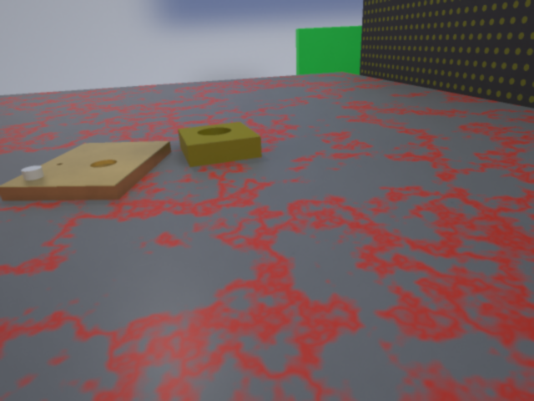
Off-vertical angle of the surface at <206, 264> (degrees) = 90
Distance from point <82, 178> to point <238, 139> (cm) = 14
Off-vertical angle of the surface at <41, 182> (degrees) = 88
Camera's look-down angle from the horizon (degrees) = 24
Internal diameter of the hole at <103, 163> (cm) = 2
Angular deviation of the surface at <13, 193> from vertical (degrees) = 0
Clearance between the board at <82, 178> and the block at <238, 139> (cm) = 1
